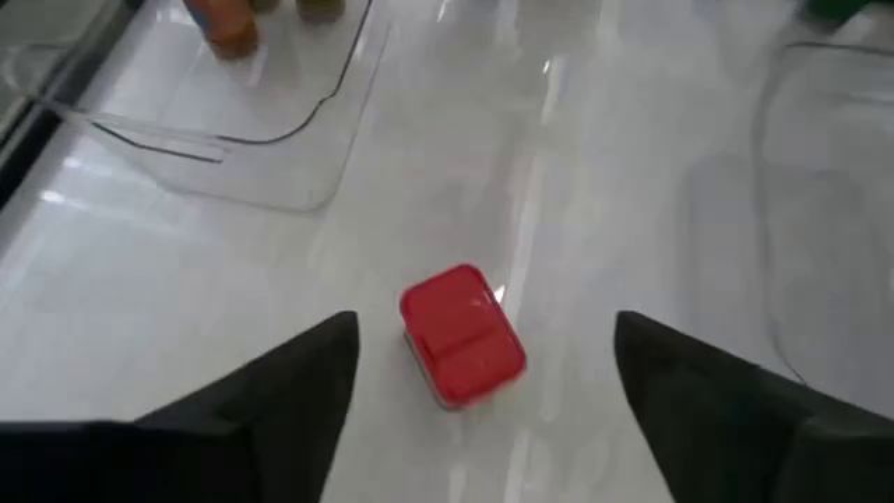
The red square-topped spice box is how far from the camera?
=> approx. 22.8 cm
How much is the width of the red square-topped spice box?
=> approx. 5.0 cm
